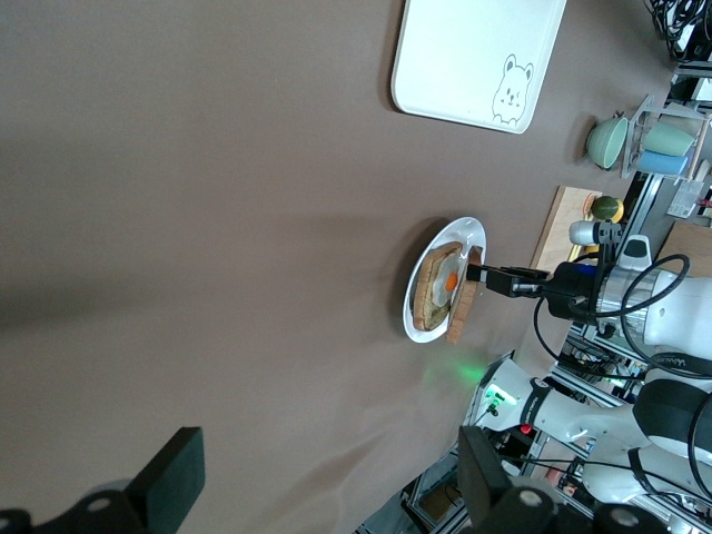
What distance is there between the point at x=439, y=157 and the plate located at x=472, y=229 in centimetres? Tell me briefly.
Estimated: 14.8 cm.
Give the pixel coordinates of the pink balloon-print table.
I can't spot any pink balloon-print table.
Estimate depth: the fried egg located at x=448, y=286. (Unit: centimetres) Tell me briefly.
Approximately 69.5 cm.
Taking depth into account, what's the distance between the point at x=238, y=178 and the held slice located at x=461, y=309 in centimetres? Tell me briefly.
Roughly 49.3 cm in a straight line.
